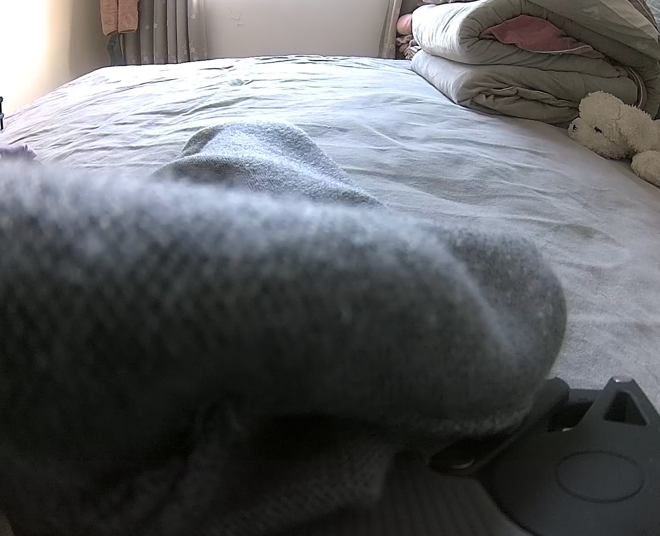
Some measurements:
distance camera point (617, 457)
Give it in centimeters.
4.3 centimeters

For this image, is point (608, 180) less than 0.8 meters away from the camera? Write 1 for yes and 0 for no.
1

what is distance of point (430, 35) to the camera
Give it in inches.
28.0 inches

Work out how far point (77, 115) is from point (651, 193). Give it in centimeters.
104.5 centimeters

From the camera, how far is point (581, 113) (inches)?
17.8 inches

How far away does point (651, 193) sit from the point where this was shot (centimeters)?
33.5 centimeters

